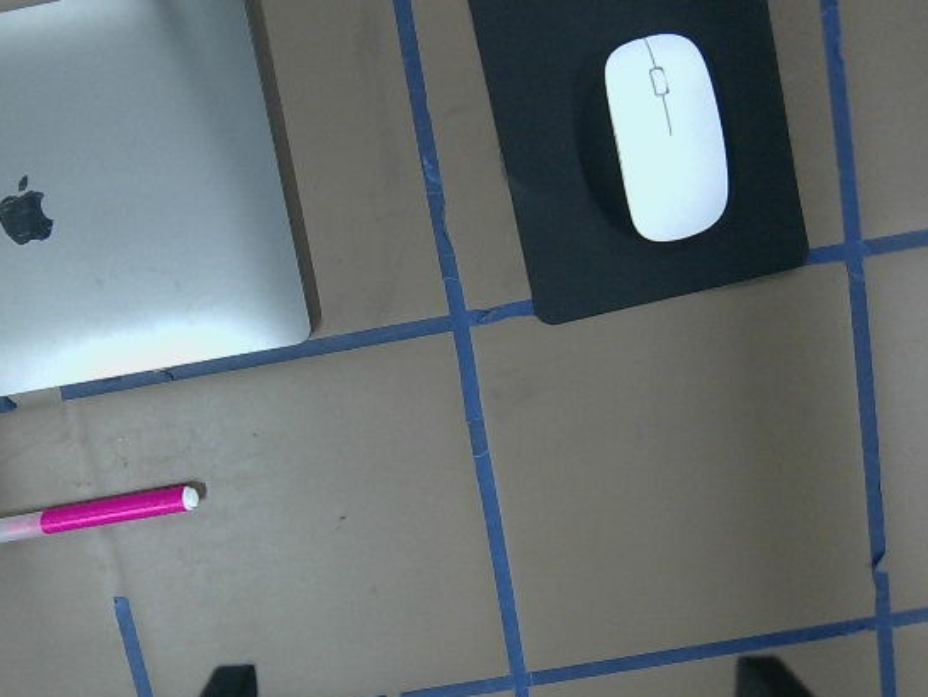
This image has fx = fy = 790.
**Question:** Is the white mouse small enough across to fit a 4 cm opening?
**Answer:** no

**Question:** Measure longest side of the white mouse. (in cm) Number only.
**Answer:** 11.2

**Question:** Looking at this photo, what's the depth of the magenta pen in cm? Number only.
**Answer:** 48.9

**Question:** distance camera the white mouse
(in cm) Number only.
**Answer:** 43.8

